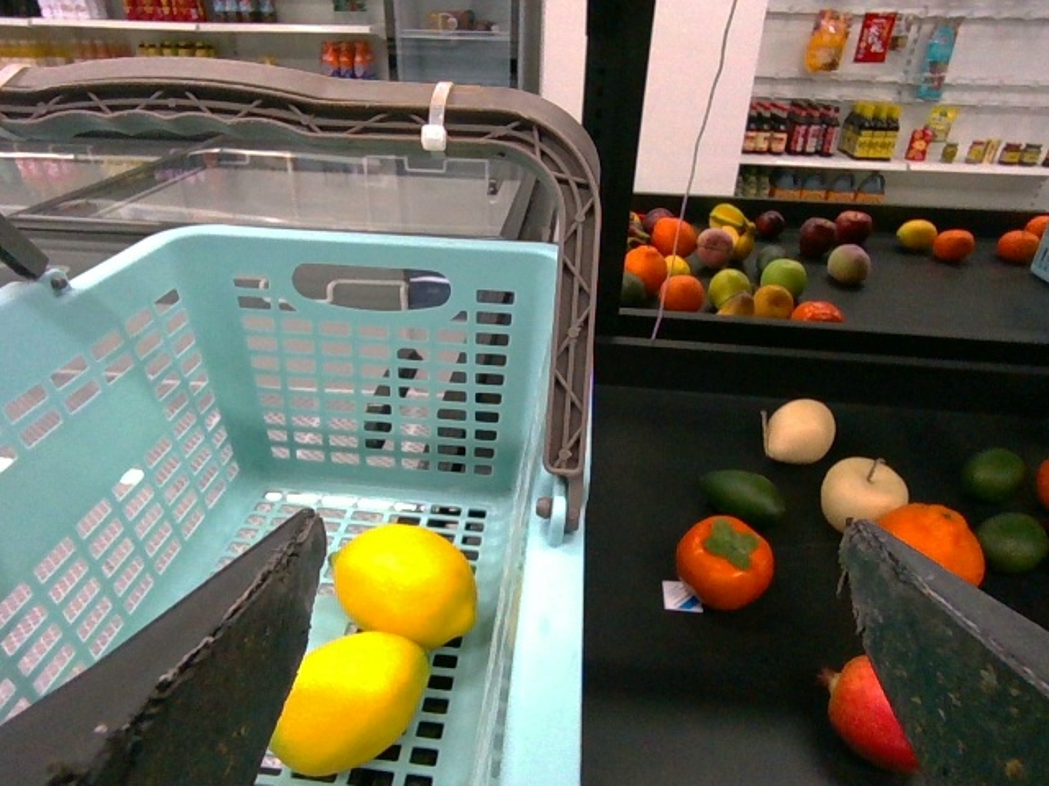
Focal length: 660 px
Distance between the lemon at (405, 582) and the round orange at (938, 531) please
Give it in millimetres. 511mm
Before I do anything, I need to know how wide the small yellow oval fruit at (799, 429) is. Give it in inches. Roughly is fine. 3in
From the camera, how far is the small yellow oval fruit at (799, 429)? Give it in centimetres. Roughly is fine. 79cm
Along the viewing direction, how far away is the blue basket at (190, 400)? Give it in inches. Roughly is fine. 17in
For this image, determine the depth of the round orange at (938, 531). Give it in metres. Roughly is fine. 0.60m
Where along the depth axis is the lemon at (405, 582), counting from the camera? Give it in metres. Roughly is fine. 0.36m
